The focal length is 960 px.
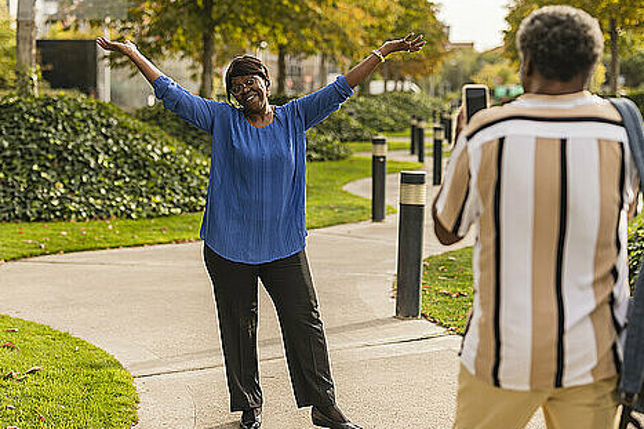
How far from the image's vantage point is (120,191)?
1144 cm

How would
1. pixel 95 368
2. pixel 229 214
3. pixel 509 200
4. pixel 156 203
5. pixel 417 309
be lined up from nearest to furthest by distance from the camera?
pixel 509 200, pixel 229 214, pixel 95 368, pixel 417 309, pixel 156 203

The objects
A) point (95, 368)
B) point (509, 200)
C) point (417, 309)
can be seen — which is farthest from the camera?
point (417, 309)

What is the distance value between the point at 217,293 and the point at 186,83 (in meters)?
31.9

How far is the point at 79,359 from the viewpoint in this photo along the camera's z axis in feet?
17.9

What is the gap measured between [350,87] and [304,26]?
49.0 ft

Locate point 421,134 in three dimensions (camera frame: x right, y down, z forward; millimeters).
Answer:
(2156, -1737, 20819)

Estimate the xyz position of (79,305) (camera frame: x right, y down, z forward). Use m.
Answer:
(-1.74, 0.65, 6.94)

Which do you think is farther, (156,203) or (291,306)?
(156,203)

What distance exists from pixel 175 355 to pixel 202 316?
944 millimetres

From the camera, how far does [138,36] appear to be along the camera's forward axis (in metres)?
19.4

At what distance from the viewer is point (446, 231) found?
2589 millimetres

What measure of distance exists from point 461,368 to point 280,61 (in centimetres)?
2617

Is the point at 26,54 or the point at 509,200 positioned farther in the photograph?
the point at 26,54

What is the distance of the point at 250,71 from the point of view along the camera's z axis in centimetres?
420

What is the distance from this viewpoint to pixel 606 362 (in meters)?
2.50

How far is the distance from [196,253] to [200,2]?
33.2ft

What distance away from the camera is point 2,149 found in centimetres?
1115

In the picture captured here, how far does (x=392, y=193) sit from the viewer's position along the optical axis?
585 inches

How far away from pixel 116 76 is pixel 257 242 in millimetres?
25665

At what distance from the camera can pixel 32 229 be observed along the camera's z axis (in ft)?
32.9

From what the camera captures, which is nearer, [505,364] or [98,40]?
[505,364]

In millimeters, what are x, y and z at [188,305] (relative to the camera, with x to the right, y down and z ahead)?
(-965, 656, 6965)
